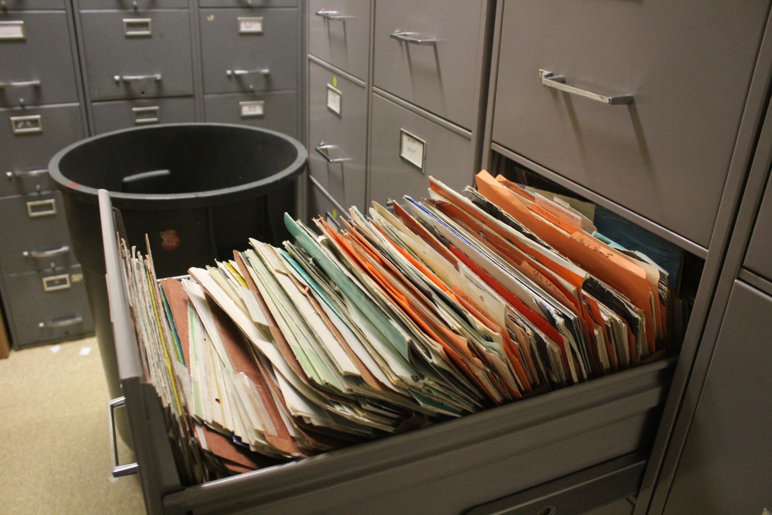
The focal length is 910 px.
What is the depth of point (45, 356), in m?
2.447
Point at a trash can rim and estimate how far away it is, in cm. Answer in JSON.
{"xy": [177, 196], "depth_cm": 164.3}
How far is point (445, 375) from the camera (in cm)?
114.7
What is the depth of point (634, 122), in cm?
123.3
